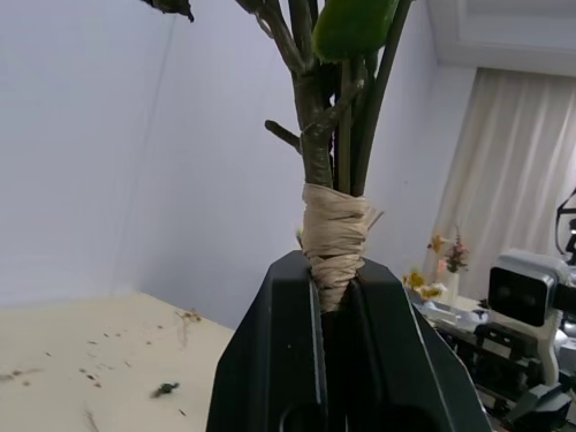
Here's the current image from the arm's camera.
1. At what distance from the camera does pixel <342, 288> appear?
Pixel <342, 288> sits about 7.7 centimetres away.
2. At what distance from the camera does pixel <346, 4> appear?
Pixel <346, 4> sits about 7.1 centimetres away.
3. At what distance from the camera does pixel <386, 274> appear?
Pixel <386, 274> sits about 7.7 centimetres away.
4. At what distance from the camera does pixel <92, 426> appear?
Pixel <92, 426> sits about 42.6 centimetres away.
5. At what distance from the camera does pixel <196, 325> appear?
Pixel <196, 325> sits about 82.4 centimetres away.
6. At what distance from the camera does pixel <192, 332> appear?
Pixel <192, 332> sits about 78.5 centimetres away.
